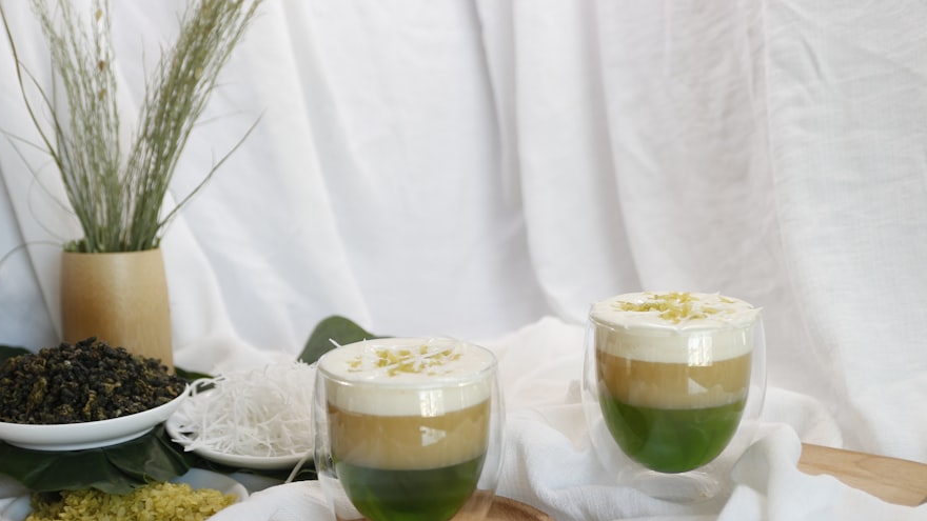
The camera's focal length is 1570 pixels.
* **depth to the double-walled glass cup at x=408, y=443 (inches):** 29.8
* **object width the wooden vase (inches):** 3.3
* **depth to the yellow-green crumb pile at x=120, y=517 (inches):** 34.8
